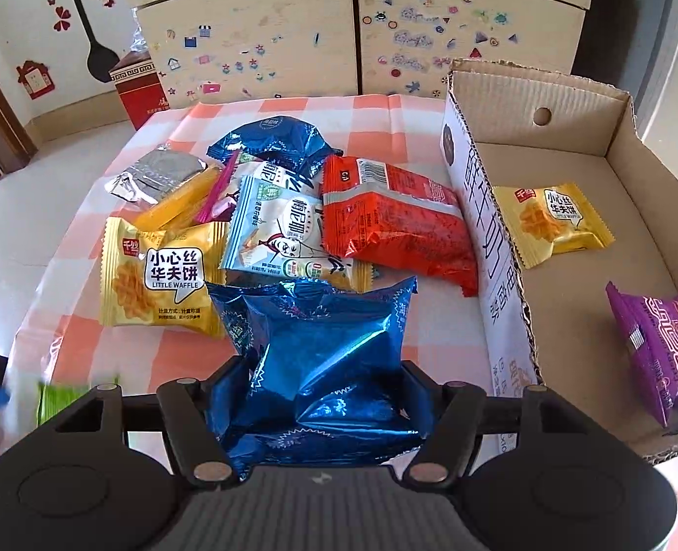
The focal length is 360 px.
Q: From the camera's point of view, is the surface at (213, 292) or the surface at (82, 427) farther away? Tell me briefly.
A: The surface at (213, 292) is further.
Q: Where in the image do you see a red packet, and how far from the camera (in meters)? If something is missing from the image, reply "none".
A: (396, 225), 0.205 m
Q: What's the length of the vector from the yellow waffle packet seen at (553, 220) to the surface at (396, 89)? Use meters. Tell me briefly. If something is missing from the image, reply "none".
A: Just about 0.268 m.
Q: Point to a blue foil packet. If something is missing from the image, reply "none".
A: (322, 353)
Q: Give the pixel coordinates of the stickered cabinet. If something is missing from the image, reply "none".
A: (357, 34)
